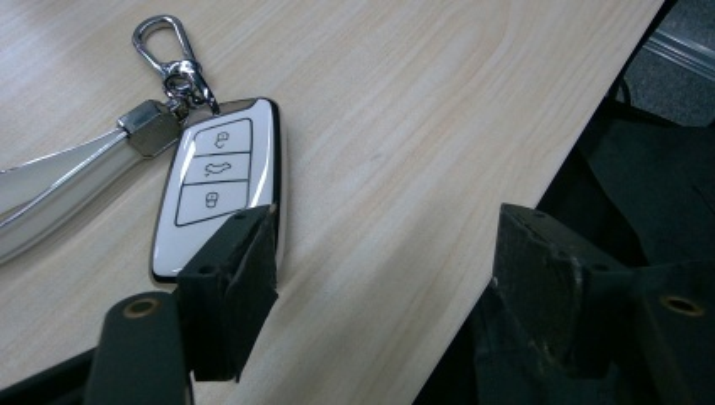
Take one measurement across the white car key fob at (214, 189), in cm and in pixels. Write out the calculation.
Actual span ~ 3.7 cm
Endpoints: (165, 188), (280, 191)
Span in the image = sqrt((280 - 165)**2 + (191 - 188)**2) = 115 px
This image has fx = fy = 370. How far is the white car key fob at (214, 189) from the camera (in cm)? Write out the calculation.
Distance = focal length * actual span / span in the image = 370 * 3.7 / 115 = 11.9 cm
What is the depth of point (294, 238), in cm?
12.7
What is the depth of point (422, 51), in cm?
15.9
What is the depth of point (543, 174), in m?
0.14
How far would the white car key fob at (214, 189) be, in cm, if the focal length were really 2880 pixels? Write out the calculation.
Distance = focal length * actual span / span in the image = 2880 * 3.7 / 115 = 92.7 cm
